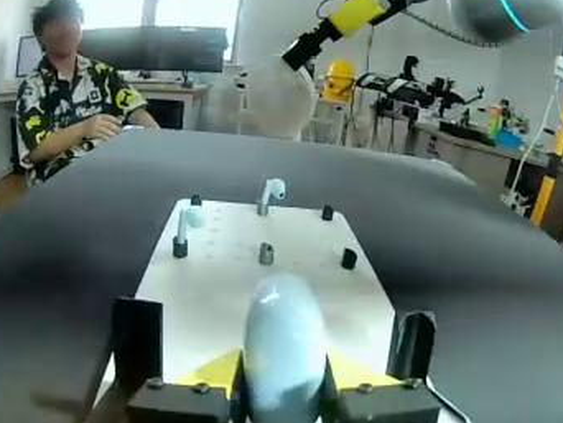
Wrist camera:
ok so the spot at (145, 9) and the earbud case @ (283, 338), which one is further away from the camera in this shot the spot at (145, 9)
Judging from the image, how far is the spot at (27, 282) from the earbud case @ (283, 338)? about 7.6 inches
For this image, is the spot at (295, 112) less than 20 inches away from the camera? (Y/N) N
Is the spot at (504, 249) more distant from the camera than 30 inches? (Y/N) N
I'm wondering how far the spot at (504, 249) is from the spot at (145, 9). about 113.2 inches
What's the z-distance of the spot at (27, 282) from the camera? about 7.2 inches
